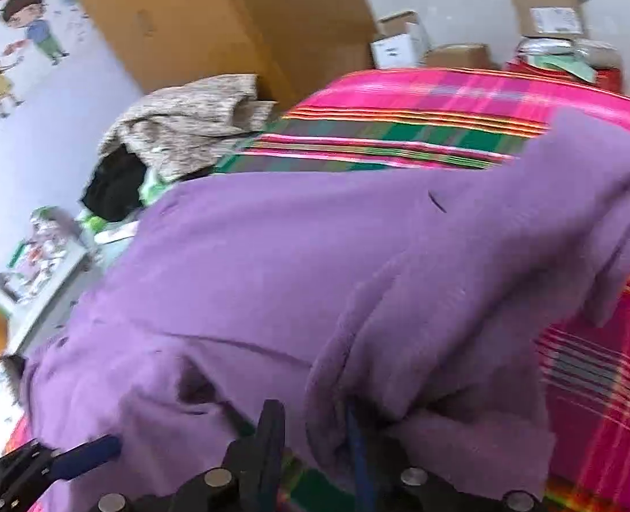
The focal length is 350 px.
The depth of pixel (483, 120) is 28.7 cm.
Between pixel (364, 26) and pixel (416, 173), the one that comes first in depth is pixel (416, 173).
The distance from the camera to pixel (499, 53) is 89.2 cm.
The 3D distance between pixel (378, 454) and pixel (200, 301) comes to 18.6 cm.
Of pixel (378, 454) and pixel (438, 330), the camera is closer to pixel (378, 454).
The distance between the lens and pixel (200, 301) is 23.7 cm.
